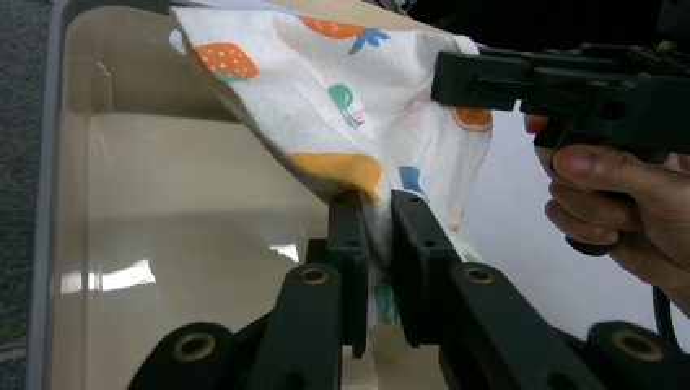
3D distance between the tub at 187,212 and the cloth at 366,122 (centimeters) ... 14.0
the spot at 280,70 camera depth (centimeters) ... 11.9
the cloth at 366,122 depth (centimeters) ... 16.2
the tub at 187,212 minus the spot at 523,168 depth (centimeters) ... -29.3
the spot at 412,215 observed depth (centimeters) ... 9.3
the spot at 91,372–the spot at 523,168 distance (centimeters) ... 54.2
